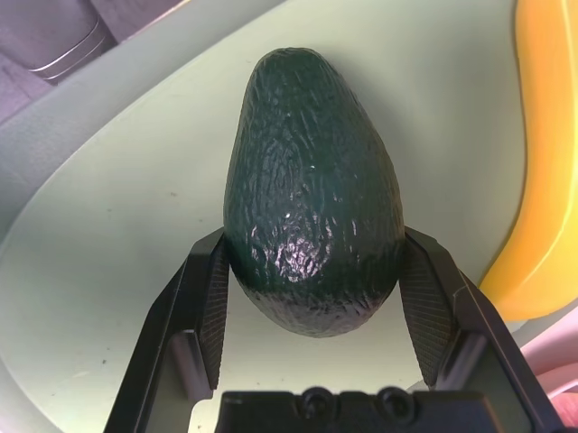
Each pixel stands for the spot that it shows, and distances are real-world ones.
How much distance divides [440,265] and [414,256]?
1.0cm

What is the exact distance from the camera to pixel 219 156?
0.467ft

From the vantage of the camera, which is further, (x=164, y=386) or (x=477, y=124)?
(x=477, y=124)

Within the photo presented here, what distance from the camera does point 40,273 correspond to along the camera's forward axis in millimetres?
139

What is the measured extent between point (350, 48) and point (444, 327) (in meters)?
0.11

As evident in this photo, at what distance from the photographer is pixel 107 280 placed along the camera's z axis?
0.474ft

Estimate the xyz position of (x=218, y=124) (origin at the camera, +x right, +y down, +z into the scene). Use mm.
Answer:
(-26, -36, 140)

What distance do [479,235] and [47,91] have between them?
194mm

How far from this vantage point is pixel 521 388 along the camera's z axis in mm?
65

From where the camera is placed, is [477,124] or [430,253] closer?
[430,253]

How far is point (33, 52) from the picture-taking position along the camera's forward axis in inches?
12.45

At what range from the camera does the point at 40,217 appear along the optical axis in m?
0.14

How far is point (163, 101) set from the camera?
0.14 m

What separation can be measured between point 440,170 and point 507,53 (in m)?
0.06

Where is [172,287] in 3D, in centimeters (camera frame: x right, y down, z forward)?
(-2.8, 1.8, 9.1)

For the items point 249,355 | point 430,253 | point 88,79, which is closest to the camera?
point 430,253

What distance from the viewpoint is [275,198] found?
9.7 cm

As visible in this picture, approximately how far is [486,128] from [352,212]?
0.349 feet

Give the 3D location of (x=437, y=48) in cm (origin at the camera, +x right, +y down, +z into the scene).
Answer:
(6.5, -7.2, 15.0)

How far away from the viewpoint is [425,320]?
9.7cm

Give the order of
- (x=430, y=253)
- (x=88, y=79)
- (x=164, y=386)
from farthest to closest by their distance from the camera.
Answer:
(x=88, y=79) > (x=430, y=253) > (x=164, y=386)

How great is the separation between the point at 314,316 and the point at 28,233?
0.11 meters

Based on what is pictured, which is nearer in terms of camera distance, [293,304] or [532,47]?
[293,304]
